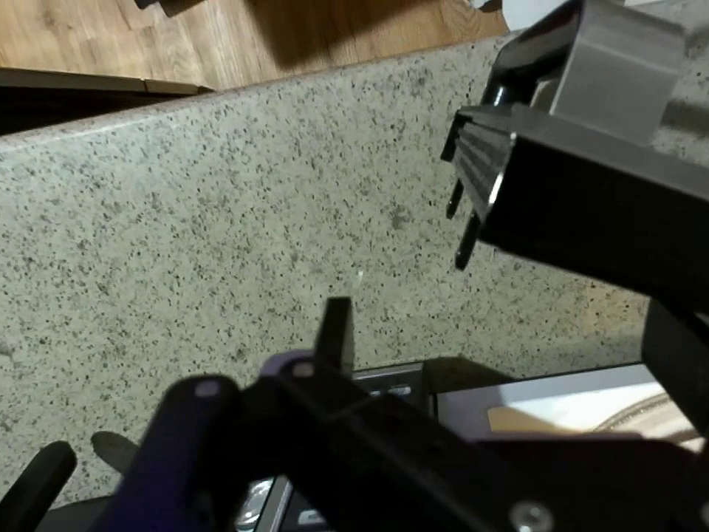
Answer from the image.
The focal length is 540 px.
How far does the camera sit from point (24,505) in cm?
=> 41.7 centimetres
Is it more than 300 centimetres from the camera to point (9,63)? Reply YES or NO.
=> NO
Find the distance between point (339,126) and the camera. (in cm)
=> 39.9 centimetres
